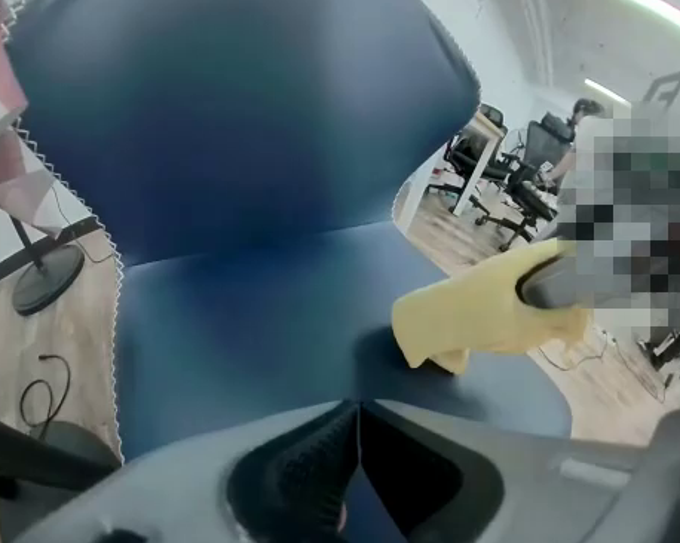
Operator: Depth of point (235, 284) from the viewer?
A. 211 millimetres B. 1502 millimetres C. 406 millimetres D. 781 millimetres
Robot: A. 211 millimetres
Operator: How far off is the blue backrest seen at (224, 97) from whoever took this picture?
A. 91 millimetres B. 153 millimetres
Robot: B. 153 millimetres
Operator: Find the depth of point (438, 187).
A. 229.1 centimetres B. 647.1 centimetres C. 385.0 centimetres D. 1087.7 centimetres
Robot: A. 229.1 centimetres
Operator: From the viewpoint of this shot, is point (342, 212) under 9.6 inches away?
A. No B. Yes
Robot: A. No
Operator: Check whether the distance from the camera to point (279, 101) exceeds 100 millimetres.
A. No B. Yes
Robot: B. Yes
